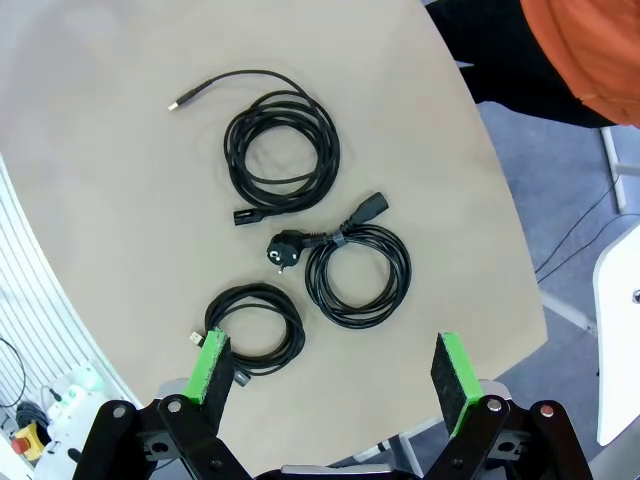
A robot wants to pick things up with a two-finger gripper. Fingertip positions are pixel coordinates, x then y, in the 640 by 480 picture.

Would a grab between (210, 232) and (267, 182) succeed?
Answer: No

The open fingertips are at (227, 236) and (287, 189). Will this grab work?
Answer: No

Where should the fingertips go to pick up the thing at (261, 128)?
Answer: [[218, 176], [261, 151]]

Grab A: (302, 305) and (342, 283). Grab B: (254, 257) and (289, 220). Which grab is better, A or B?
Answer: A

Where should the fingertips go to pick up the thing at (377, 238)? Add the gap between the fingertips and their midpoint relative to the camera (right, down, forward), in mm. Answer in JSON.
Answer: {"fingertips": [[319, 215], [346, 259]], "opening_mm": 62, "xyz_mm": [13, -13, 424]}

